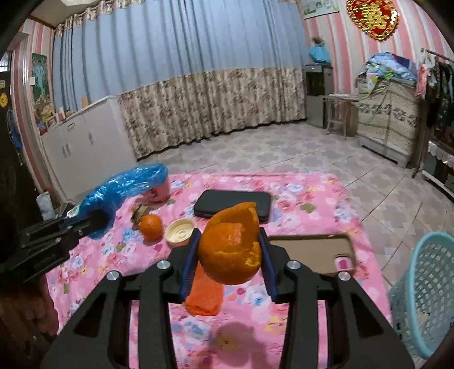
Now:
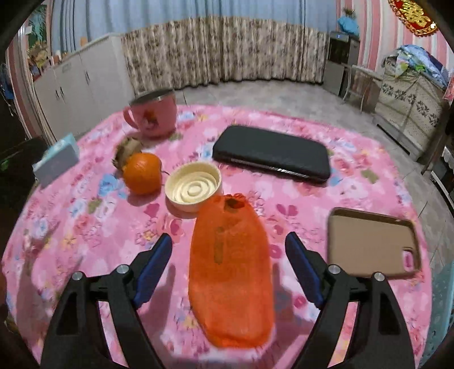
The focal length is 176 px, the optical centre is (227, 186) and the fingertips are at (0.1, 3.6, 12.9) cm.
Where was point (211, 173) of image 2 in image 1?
[192, 224]
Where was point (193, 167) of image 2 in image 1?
[181, 222]
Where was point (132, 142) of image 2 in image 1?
[142, 207]
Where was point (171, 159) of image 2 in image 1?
[168, 217]
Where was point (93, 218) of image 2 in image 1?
[120, 255]
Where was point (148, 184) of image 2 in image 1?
[155, 233]
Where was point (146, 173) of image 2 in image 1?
[153, 226]
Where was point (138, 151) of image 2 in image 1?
[147, 212]
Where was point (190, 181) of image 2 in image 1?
[180, 230]
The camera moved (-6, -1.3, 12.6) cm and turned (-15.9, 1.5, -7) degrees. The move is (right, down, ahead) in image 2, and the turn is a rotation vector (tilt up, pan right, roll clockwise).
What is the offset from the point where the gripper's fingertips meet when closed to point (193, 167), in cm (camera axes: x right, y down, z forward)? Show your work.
Match in image 1: (181, 222)
Lens distortion: too large to triangulate
Depth: about 19.9 cm
Right of the camera = (x - centre x) * depth / focal length = (193 - 227) * 19.9 / 176 = -3.8 cm
Down from the camera = (y - centre y) * depth / focal length = (167 - 186) * 19.9 / 176 = -2.1 cm
From the fingertips = (right, down, depth) - fingertips = (-3.8, -2.1, 19.9) - (0.1, 3.6, 12.9) = (-3.9, -5.7, 7.0) cm
Between the fingers? no
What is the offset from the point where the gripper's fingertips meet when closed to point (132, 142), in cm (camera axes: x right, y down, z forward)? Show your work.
Match in image 1: (142, 207)
Lens distortion: too large to triangulate
Depth: about 20.1 cm
Right of the camera: about -12.6 cm
Down from the camera: about -5.8 cm
From the fingertips = (right, down, depth) - fingertips = (-12.6, -5.8, 20.1) - (0.1, 3.6, 12.9) = (-12.7, -9.4, 7.2) cm
Between the fingers? no
